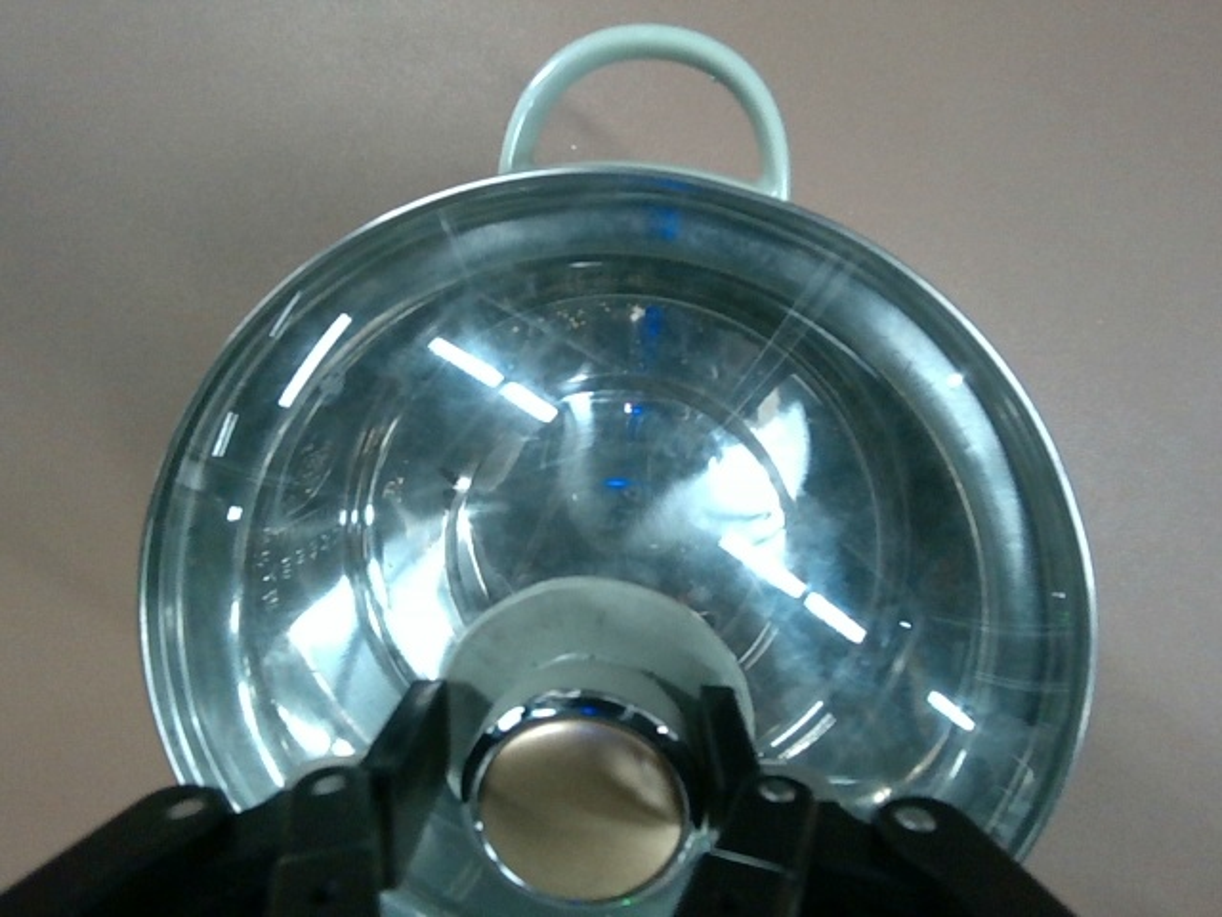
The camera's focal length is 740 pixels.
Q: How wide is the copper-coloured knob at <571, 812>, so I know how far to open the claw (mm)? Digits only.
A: 38
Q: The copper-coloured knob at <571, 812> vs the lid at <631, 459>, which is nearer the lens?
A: copper-coloured knob
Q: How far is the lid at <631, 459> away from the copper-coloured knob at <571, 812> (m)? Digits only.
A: 0.129
